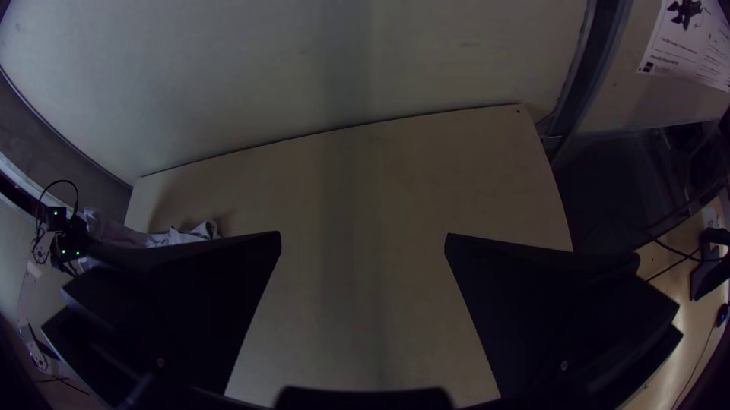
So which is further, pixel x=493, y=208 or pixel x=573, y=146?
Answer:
Pixel x=573, y=146
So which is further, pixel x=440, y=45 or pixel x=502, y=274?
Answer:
Pixel x=440, y=45
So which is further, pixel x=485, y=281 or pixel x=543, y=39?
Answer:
Pixel x=543, y=39
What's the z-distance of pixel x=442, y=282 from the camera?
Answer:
345mm
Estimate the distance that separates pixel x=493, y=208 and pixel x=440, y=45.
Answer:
269mm
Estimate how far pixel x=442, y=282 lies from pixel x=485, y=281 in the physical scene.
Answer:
307mm
